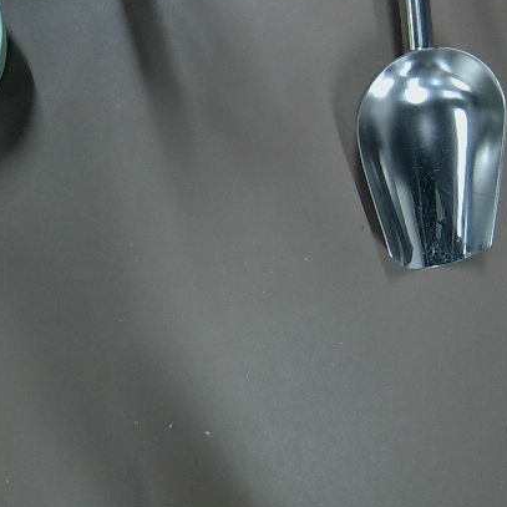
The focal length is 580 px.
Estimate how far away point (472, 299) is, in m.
0.405
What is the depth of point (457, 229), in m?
0.385
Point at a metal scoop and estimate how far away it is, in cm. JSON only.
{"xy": [432, 112], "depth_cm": 37.6}
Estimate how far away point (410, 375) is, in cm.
40.4
